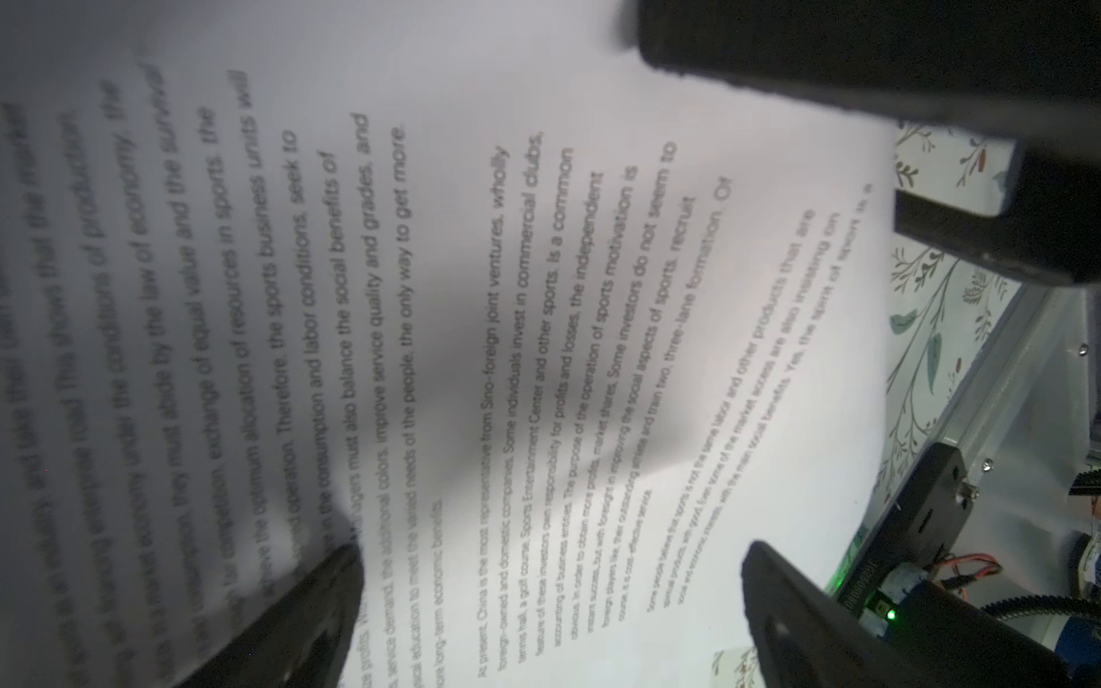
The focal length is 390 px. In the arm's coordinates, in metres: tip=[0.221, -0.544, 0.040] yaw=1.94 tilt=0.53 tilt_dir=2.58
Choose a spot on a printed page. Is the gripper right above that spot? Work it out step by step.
Printed page: at (441, 290)
Where the gripper would land: (519, 523)
Gap right in the image ≈ -0.020 m
Gap up in the image ≈ 0.062 m
Image right, in the arm's axes = (cos(yaw), sin(yaw)) = (cos(1.94), sin(1.94)) = (-0.361, 0.933)
Image up, in the arm's axes = (-sin(yaw), cos(yaw)) = (-0.933, -0.361)
Move = gap right · image right + gap up · image up = -0.020 · (-0.361, 0.933) + 0.062 · (-0.933, -0.361) = (-0.051, -0.041) m
Target = tip + move = (0.221, -0.544) + (-0.051, -0.041) = (0.170, -0.585) m
Distance to move = √((-0.051)² + (-0.041)²) = 0.065 m
Lined up (within 0.02 m)? 0.065 ≥ 0.02, so no
